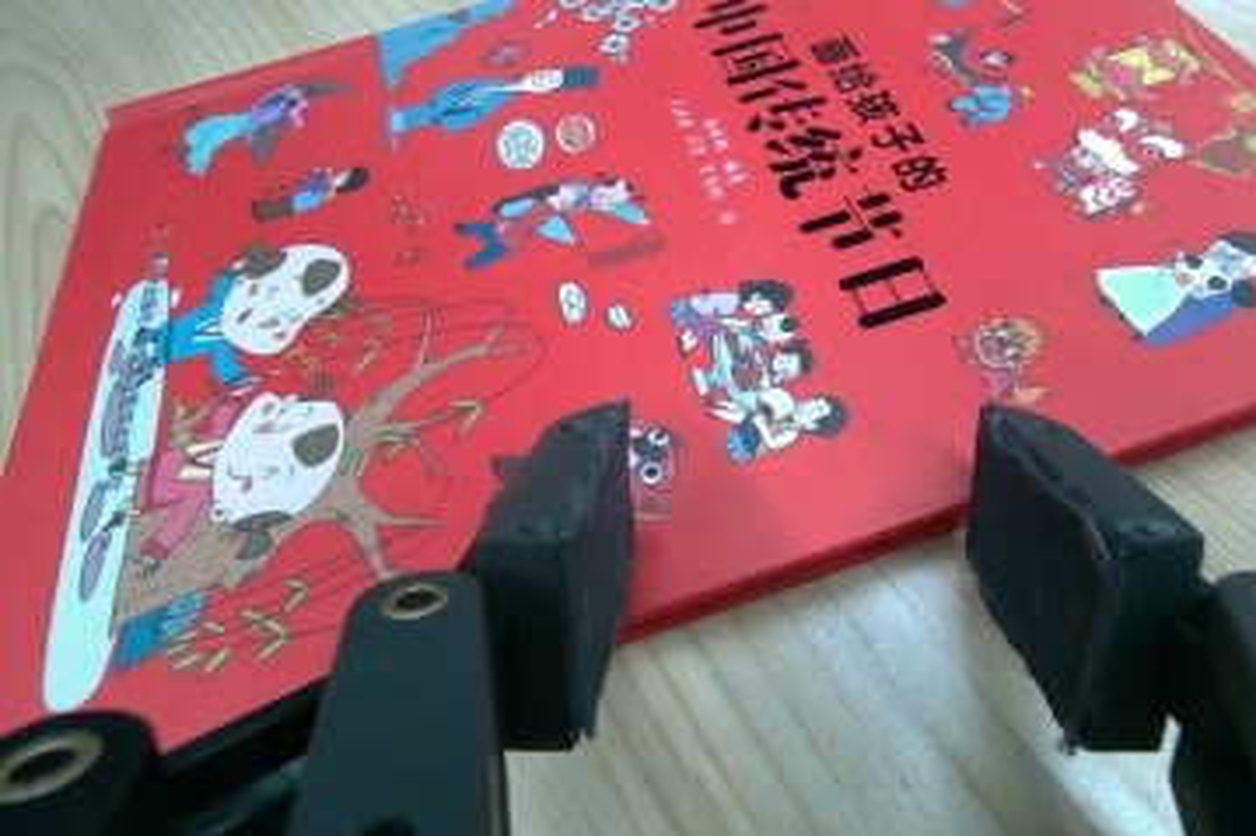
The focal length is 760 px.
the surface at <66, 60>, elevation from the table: 0cm
